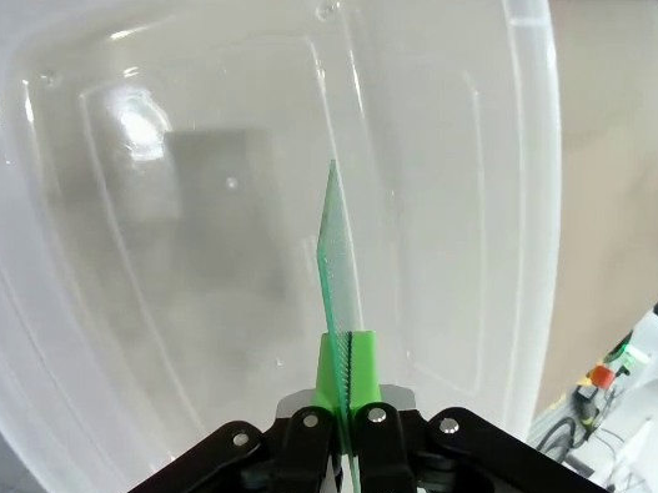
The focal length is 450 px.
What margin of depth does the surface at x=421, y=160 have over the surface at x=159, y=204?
Depth difference is 3.4 cm.
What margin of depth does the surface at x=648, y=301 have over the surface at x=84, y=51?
Depth difference is 40.5 cm.
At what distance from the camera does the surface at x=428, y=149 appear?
22.4 cm.
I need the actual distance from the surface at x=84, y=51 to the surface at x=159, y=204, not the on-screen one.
My estimate is 7.8 cm.
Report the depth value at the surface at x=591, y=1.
Roughly 30.4 cm from the viewpoint.
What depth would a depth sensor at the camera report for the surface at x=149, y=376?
About 22.3 cm.
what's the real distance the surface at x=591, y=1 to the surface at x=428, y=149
Close to 25.2 cm.
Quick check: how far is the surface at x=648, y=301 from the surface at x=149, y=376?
About 67.5 cm, straight-line.
